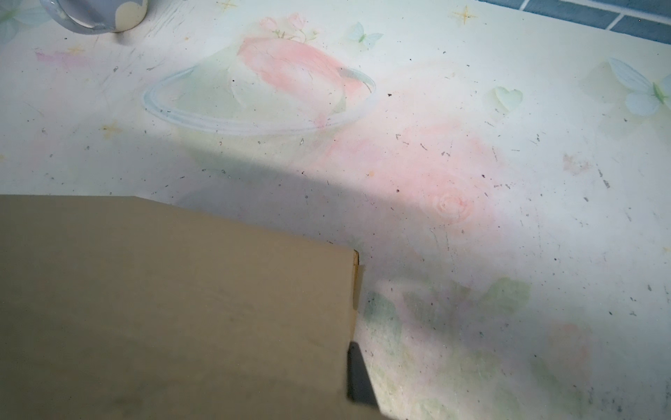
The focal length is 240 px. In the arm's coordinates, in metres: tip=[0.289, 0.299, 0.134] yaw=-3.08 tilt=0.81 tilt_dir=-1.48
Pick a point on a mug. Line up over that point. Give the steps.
Mug: at (106, 15)
Spot straight below the gripper: (342, 330)
Error right in the image ≈ -0.278 m
Error up in the image ≈ 0.326 m
Image right, in the arm's axes = (cos(yaw), sin(yaw)) = (cos(-3.08), sin(-3.08)) = (-0.998, -0.062)
Image up, in the arm's axes = (-sin(yaw), cos(yaw)) = (0.062, -0.998)
Move = error right × image right + error up × image up = -0.278 × (-0.998, -0.062) + 0.326 × (0.062, -0.998) = (0.298, -0.308) m
New position = tip + move = (0.289, 0.299) + (0.298, -0.308) = (0.587, -0.009) m
Length of the move = √(0.298² + (-0.308)²) = 0.429 m
Already lined up (within 0.02 m)? 0.429 ≥ 0.02, so no
